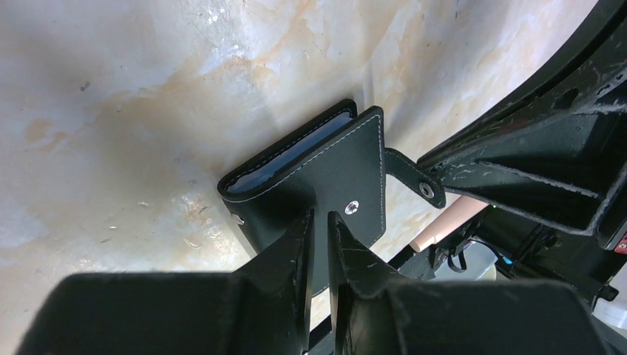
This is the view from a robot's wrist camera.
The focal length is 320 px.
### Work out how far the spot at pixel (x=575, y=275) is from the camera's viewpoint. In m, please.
0.319

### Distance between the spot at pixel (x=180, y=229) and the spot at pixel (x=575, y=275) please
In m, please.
0.377

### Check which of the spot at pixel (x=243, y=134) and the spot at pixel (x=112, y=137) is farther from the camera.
spot at pixel (x=243, y=134)

